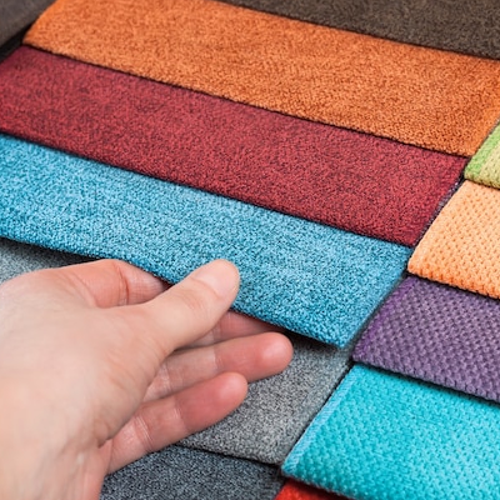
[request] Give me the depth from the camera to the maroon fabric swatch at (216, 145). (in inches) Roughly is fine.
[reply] approx. 25 in
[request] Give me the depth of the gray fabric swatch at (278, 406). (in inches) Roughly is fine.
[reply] approx. 22 in
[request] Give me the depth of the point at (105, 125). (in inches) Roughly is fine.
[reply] approx. 25 in
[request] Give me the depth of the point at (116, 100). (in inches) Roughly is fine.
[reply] approx. 26 in
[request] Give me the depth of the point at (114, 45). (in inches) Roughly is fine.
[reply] approx. 27 in
